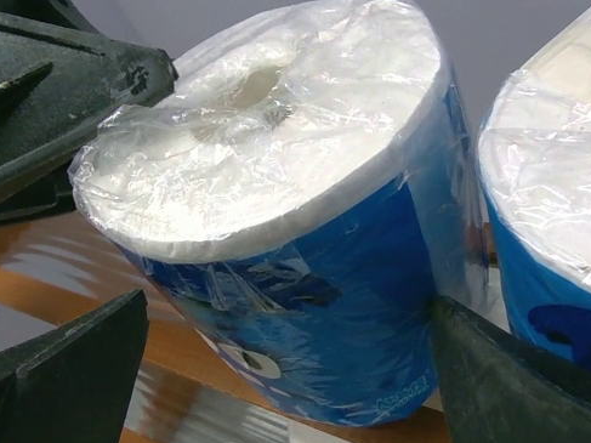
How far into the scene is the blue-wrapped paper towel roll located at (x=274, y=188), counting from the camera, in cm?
11.5 cm
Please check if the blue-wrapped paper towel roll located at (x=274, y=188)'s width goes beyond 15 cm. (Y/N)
N
